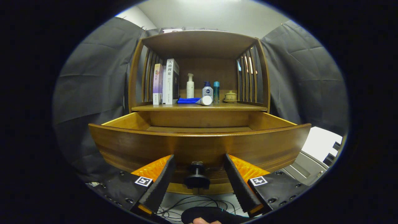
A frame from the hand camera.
the small lidded pot at x=230, y=96 rearward offset from the wooden drawer at x=199, y=145: 0.447 metres
how much farther the blue cloth at x=188, y=99 is than the countertop stand books at x=167, y=81: 0.068 metres
lens-to-point x=198, y=167 distance: 0.135 metres
range delta the blue-capped bottle at x=207, y=89 minus point x=182, y=159: 0.417 metres
the white pump bottle at x=190, y=86 camera distance: 0.559 metres
